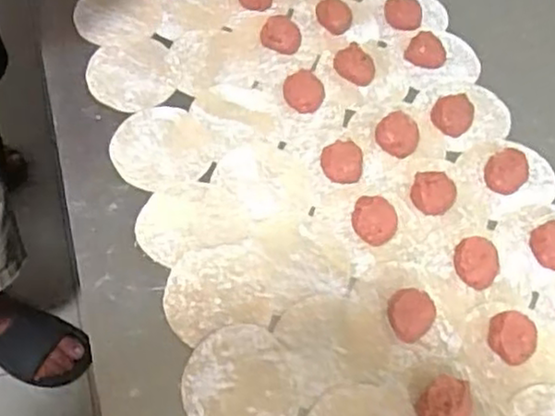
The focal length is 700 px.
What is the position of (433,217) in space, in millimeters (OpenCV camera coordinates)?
(121, 6, 572)

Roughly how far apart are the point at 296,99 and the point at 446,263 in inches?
7.23

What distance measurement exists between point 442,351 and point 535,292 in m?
0.089

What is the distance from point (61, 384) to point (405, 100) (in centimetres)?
87.0

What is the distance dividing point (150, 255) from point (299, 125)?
0.173m

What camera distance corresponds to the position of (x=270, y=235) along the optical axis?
550 mm

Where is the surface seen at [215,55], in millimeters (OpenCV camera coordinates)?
(-57, -139, 623)

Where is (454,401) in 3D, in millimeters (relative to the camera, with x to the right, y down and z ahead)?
(114, 126, 486)

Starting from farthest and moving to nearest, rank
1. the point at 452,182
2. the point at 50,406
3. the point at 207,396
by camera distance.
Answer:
the point at 50,406 > the point at 452,182 > the point at 207,396

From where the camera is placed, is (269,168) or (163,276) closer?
(163,276)

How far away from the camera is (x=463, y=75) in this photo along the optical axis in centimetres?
64.3

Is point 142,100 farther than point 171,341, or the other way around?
point 142,100

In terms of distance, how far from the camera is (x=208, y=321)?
511 millimetres

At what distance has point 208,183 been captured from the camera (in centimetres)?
56.4

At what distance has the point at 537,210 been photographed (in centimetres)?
58.5

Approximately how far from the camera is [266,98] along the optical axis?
612 mm

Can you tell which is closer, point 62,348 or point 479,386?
point 479,386

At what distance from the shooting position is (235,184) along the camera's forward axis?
56.8 cm

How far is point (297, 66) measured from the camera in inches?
24.65

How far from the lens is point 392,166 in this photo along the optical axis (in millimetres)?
595

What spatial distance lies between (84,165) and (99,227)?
57 millimetres

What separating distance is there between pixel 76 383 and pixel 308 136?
83.0cm

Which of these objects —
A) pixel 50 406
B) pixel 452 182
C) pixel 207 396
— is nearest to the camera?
pixel 207 396
